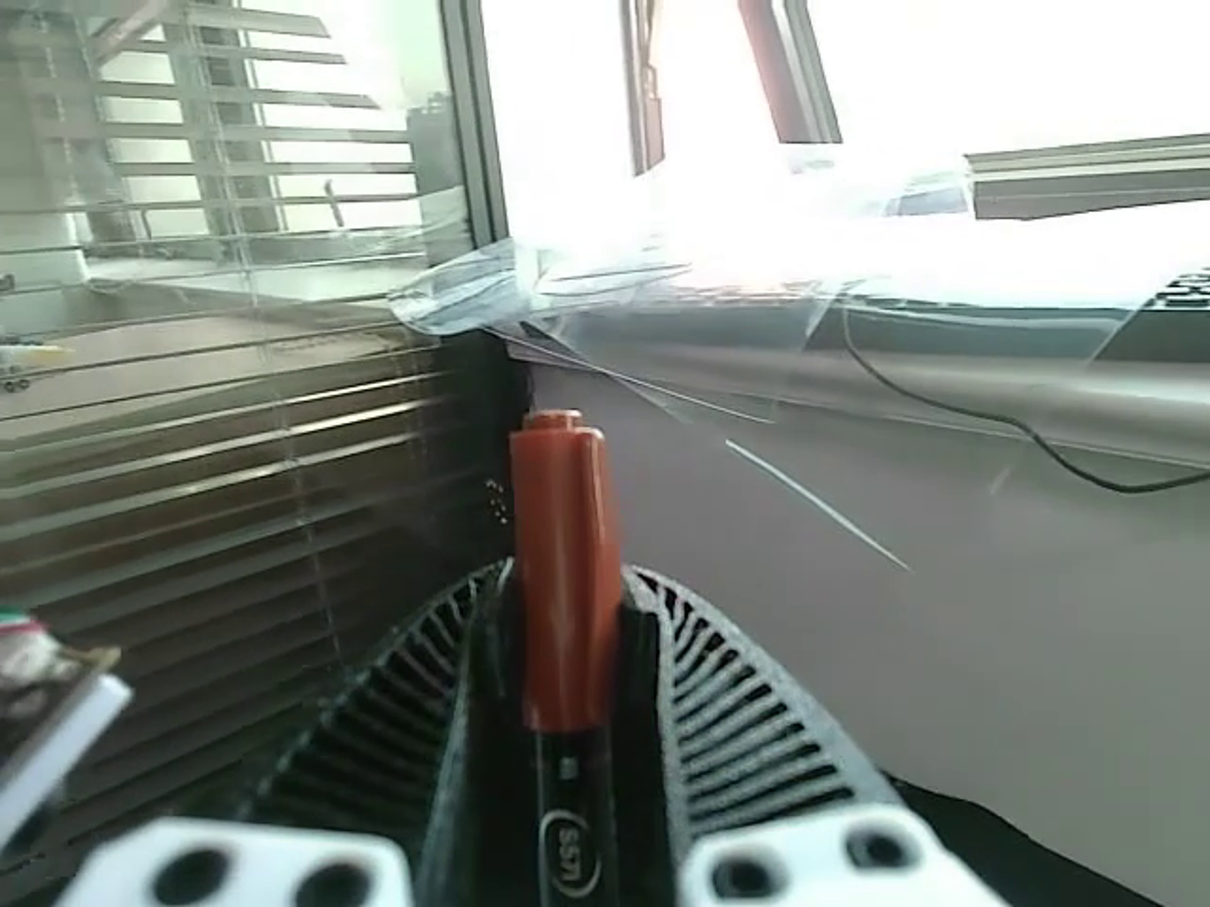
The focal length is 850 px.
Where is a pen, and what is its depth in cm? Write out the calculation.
Pixel: (570, 558)
Edge pixels: (526, 661), (615, 657)
Span in pixels = sqrt((615 - 526)**2 + (661 - 657)**2) = 89 px
Actual span ~ 1.3 cm
Depth = focal length * actual span / span in pixels = 850 * 1.3 / 89 = 12.4 cm
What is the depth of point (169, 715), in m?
0.59
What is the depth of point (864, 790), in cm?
8.6
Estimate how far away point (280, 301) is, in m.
0.58
